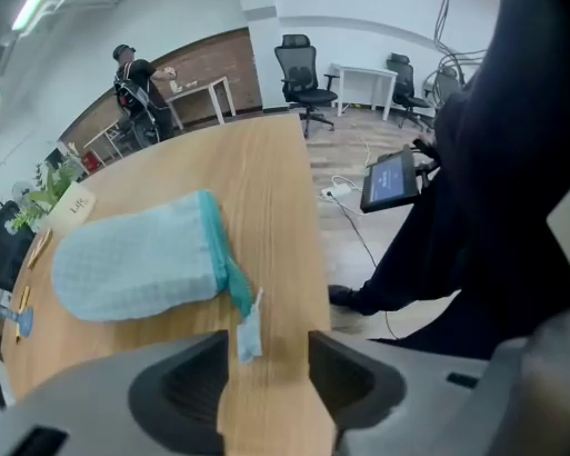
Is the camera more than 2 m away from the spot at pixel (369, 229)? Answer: nope
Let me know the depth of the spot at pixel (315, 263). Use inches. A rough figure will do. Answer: 6
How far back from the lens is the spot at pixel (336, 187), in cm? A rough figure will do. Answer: 145
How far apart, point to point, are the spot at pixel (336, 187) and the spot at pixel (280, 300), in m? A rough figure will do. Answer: 1.46
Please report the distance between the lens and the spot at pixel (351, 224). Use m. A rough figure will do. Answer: 1.24
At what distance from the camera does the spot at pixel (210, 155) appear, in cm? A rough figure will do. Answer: 29
